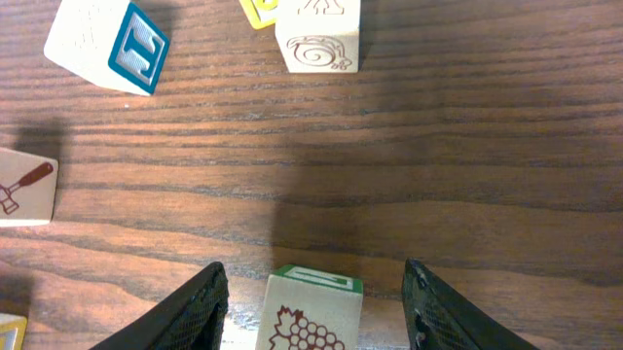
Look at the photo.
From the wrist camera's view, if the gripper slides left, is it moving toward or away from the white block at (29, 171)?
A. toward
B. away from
A. toward
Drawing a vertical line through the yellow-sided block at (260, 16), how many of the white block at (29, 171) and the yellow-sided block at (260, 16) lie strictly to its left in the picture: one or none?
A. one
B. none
A. one
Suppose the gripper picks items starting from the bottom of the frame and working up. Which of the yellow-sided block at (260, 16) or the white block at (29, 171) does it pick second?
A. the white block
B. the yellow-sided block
B. the yellow-sided block
